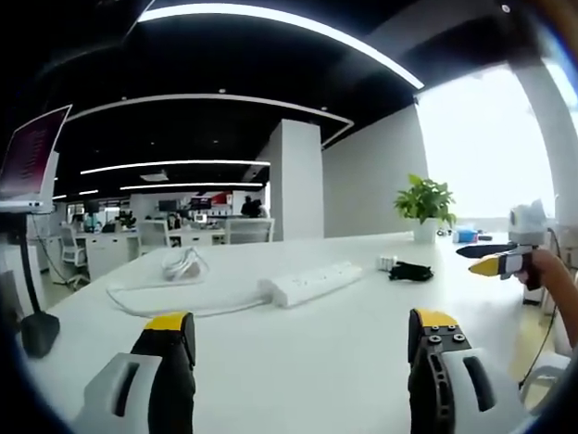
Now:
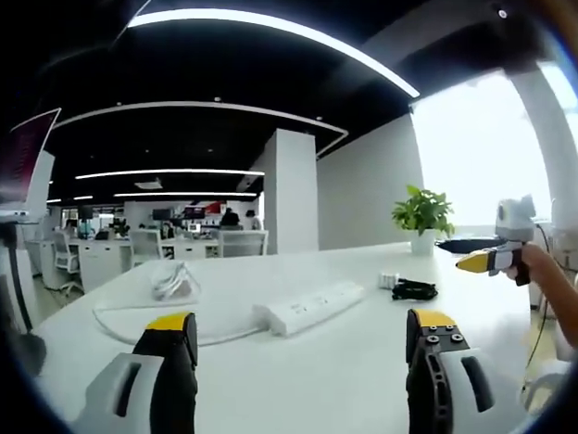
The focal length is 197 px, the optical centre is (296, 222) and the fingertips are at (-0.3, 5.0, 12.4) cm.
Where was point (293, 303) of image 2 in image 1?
[294, 278]
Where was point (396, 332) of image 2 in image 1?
[393, 312]
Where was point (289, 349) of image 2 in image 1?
[290, 321]
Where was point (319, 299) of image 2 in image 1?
[319, 276]
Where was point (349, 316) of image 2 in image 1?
[348, 292]
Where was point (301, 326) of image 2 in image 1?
[302, 299]
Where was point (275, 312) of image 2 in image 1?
[277, 284]
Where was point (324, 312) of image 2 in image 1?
[324, 287]
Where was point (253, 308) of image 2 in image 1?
[258, 284]
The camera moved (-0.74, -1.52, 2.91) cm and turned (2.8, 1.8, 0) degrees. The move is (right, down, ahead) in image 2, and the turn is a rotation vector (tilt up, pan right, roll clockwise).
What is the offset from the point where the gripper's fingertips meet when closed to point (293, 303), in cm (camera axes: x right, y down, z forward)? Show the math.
Match in image 1: (294, 278)
Lens distortion: too large to triangulate
Depth by eye ≈ 28.6 cm
Right of the camera ≈ -0.5 cm
Down from the camera ≈ 12.6 cm
Offset = (right, down, depth) − fingertips = (-0.5, 12.6, 28.6) − (-0.3, 5.0, 12.4) = (-0.2, 7.6, 16.2) cm
Between the fingers? no
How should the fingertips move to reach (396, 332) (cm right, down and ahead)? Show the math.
Match in image 1: (393, 312)
Lens distortion: too large to triangulate
Depth by eye ≈ 21.6 cm
Right of the camera ≈ 13.9 cm
Down from the camera ≈ 15.3 cm
Offset = (right, down, depth) − fingertips = (13.9, 15.3, 21.6) − (-0.3, 5.0, 12.4) = (14.2, 10.3, 9.2) cm
Between the fingers? no
